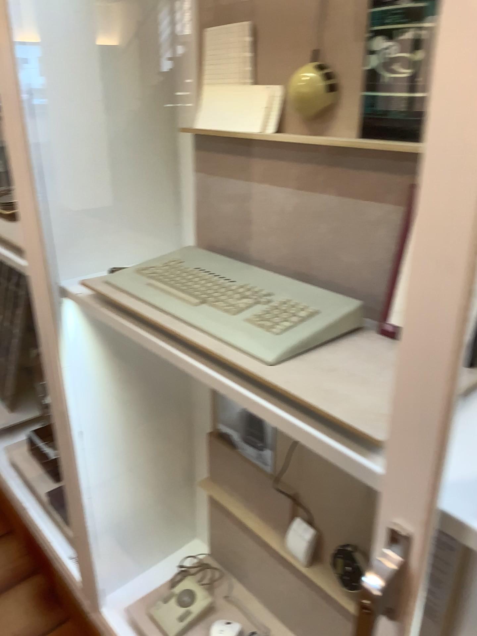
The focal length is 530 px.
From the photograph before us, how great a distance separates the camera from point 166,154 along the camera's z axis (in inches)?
50.9

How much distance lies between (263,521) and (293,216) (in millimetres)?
541

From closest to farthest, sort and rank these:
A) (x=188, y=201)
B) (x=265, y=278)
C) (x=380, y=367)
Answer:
(x=380, y=367) → (x=265, y=278) → (x=188, y=201)

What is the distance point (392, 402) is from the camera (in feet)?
1.69

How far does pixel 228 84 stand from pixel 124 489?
3.55ft

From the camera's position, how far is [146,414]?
1301mm

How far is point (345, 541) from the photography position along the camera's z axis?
1158 mm

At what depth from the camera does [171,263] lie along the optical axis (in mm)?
1056

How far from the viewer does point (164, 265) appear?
1044 mm

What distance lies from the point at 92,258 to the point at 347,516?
2.66 ft

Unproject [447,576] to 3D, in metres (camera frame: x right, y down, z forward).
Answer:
(0.39, 0.49, 0.99)

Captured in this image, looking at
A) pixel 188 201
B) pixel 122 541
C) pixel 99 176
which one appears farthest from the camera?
pixel 122 541

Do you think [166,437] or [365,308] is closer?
[365,308]

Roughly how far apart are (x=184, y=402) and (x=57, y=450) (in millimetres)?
605

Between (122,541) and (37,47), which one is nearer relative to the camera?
(37,47)

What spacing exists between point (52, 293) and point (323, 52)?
730 mm

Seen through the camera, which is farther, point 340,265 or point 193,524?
point 193,524

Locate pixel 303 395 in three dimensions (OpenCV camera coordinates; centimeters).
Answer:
(9, 11, 70)

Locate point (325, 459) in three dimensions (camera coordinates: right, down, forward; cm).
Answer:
(16, 26, 94)

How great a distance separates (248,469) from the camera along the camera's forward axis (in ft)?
3.58

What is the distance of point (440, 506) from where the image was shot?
0.59 metres

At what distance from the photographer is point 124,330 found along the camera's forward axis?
36.7 inches

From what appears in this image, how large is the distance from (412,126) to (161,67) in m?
0.61
